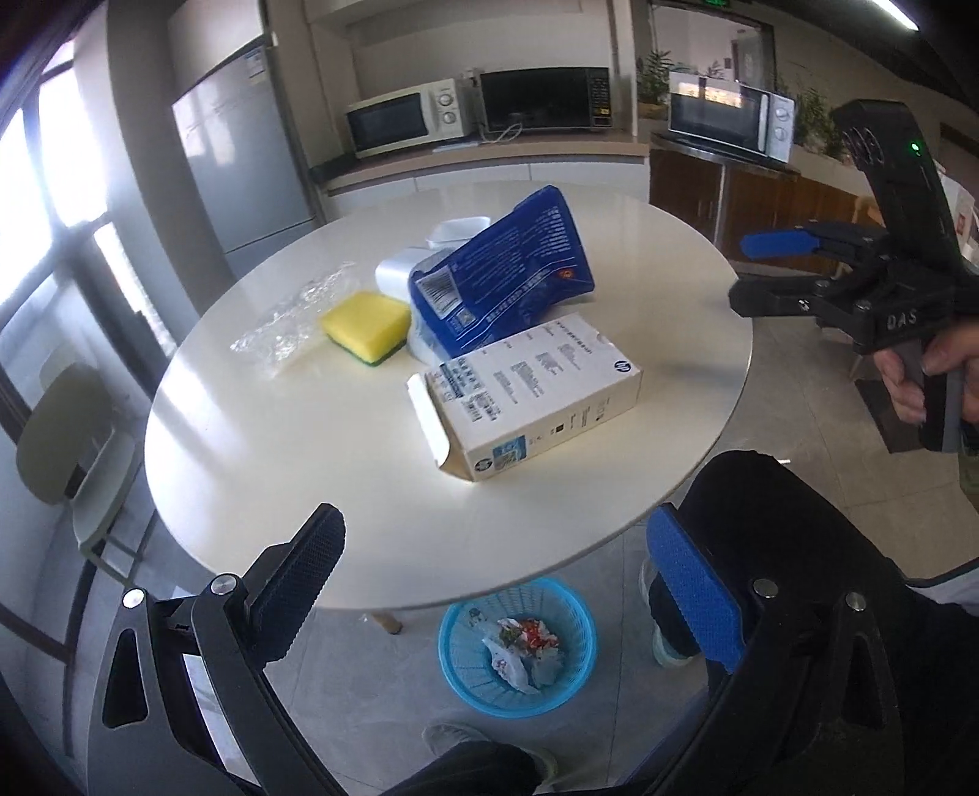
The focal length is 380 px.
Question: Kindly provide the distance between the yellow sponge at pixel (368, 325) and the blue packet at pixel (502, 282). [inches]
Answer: About 4.6 inches, straight-line.

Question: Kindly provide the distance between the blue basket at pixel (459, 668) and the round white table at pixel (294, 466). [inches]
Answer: About 20.6 inches, straight-line.

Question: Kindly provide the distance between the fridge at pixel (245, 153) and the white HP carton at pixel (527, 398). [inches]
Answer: About 56.7 inches, straight-line.

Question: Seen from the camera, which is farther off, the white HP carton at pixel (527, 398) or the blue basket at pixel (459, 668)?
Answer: It would be the blue basket.

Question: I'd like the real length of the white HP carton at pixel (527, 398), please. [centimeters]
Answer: I'd guess 12.3 centimeters.

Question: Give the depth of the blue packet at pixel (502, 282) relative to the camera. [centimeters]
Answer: Estimated at 25.4 centimeters.

